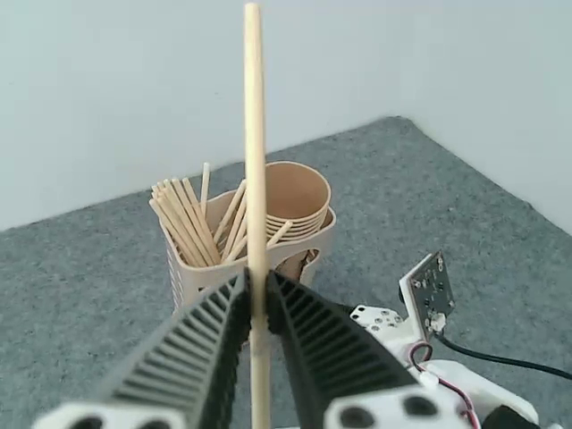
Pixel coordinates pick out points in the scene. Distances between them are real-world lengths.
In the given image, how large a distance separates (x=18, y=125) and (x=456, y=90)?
25.90 inches

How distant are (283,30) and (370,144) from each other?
274mm

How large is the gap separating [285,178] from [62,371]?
11.15 inches

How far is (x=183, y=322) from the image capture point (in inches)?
3.96

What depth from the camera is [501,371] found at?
1.471 ft

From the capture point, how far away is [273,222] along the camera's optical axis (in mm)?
339

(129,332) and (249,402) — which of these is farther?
(129,332)

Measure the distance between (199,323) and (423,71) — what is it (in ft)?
2.500

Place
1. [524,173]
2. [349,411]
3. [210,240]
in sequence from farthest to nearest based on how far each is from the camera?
[524,173]
[210,240]
[349,411]

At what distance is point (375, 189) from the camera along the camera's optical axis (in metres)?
0.648

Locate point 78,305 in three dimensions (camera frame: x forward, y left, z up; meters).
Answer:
(0.442, 0.224, -0.098)

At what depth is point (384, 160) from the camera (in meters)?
0.711

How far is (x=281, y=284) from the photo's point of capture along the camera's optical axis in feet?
0.386

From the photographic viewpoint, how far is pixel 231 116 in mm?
598

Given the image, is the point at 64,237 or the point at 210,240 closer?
the point at 210,240

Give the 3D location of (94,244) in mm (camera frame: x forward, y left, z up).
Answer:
(503, 236, -36)

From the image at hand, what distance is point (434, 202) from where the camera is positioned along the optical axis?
2.105 feet

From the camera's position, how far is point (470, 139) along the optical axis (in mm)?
717

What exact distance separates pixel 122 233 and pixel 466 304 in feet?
1.456

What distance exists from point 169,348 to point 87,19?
427mm

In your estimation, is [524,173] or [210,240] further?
[524,173]

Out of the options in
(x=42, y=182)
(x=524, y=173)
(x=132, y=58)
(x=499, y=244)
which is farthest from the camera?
(x=524, y=173)

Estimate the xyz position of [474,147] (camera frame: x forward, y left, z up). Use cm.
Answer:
(71.5, -33.4, 12.1)
